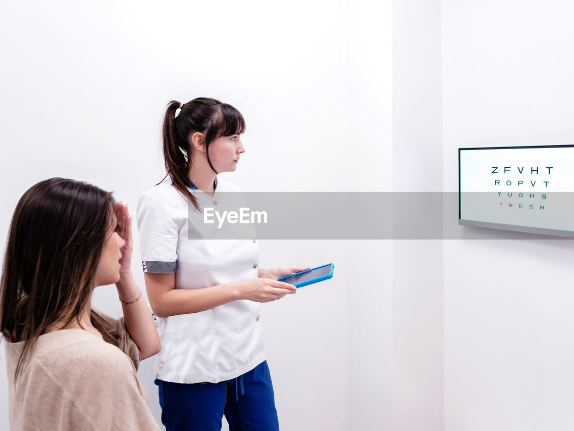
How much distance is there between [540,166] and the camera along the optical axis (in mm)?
1664

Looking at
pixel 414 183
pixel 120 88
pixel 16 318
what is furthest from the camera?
pixel 414 183

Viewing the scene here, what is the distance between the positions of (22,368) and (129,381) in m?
0.20

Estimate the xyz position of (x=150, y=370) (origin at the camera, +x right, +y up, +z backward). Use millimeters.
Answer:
(-588, -667, -1836)

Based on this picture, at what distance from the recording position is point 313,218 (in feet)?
7.39

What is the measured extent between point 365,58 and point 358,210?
2.53ft

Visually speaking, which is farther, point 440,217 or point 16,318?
point 440,217

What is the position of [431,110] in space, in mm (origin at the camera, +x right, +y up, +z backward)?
(724, 526, -2146)

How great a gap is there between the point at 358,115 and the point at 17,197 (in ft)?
5.19

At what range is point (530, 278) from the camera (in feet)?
5.92

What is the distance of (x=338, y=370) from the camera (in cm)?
237

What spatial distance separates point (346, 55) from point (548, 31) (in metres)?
0.94

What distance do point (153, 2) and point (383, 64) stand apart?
106 cm

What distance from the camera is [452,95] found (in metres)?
2.13

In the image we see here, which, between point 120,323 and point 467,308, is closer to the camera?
point 120,323

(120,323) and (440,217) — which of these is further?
(440,217)

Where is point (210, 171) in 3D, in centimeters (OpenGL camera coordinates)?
(-25, 15, -141)

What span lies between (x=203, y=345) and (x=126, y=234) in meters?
0.46

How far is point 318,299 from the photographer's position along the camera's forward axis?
7.49 ft

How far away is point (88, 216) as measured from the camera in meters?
0.88

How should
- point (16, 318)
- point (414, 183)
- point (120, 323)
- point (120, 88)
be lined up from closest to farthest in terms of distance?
point (16, 318) < point (120, 323) < point (120, 88) < point (414, 183)

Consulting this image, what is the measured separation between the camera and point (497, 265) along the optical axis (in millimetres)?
1947

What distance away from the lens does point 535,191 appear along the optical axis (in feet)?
5.59
